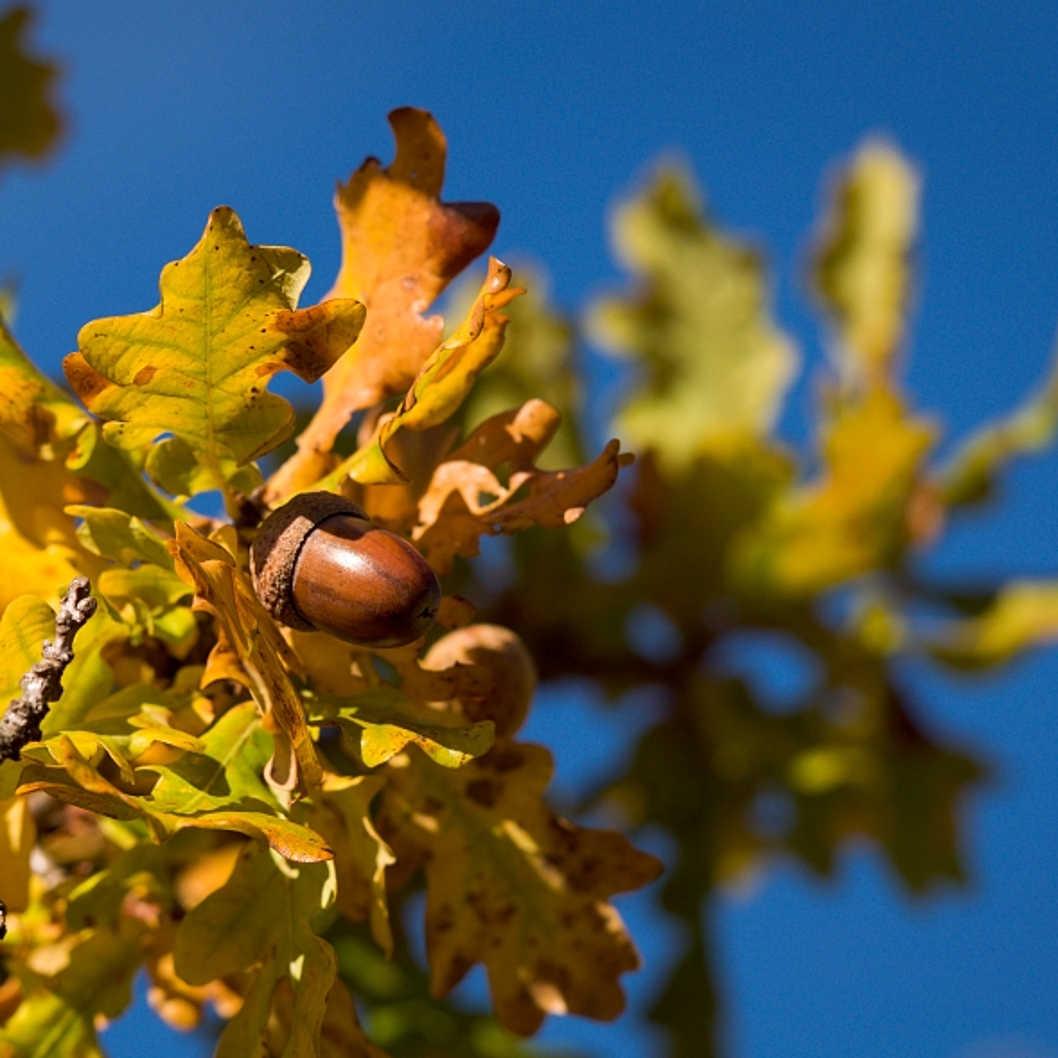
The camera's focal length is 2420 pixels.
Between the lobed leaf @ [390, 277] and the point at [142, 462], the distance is 0.042 meters.
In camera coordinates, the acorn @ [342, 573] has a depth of 0.298 meters.
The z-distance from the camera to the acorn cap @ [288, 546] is 0.307 meters.
